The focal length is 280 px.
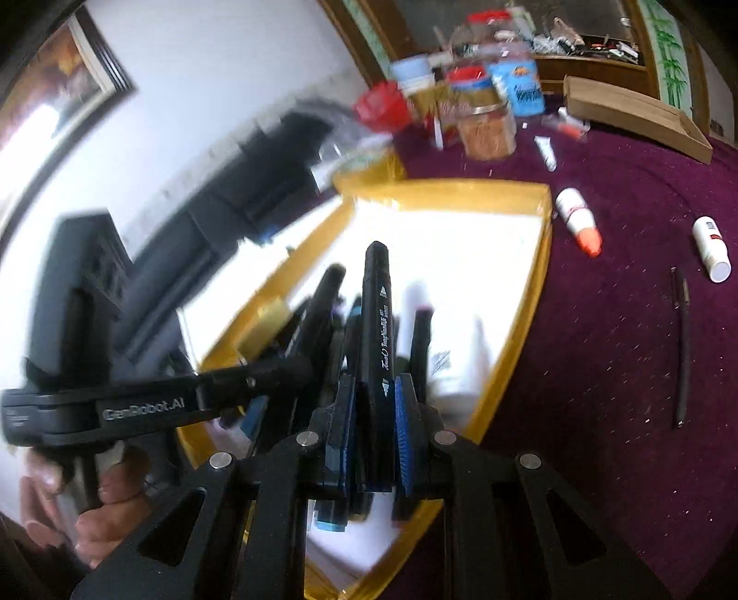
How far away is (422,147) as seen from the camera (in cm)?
44.0

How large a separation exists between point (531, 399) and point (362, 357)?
109mm

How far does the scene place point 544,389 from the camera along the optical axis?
148mm

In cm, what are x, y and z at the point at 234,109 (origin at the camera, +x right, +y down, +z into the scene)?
(-69.0, -102.2, 103.6)

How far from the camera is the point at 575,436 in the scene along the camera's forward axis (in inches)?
4.77

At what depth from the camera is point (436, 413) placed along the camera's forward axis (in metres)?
0.092

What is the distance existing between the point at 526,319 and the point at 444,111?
0.375 metres

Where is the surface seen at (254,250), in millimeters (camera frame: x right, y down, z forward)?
(-182, -96, 411)

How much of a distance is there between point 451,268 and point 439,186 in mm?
92

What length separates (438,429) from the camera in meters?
0.083

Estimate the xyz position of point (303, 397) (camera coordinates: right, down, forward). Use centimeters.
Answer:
(-4.0, 5.1, 15.9)

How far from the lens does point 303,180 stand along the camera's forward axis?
1176mm

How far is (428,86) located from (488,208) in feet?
0.995

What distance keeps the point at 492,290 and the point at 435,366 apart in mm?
92

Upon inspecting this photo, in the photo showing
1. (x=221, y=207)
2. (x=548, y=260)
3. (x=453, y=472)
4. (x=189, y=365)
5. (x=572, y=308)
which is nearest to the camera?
(x=453, y=472)

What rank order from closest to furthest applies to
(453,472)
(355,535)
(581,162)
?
(453,472) < (355,535) < (581,162)

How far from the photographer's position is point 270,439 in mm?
138

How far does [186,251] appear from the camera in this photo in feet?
3.151

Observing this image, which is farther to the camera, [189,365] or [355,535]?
[189,365]

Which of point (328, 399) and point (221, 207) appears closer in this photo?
point (328, 399)

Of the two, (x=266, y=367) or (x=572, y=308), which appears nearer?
(x=266, y=367)

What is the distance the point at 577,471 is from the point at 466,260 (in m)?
0.181

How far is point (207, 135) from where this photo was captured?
1011mm
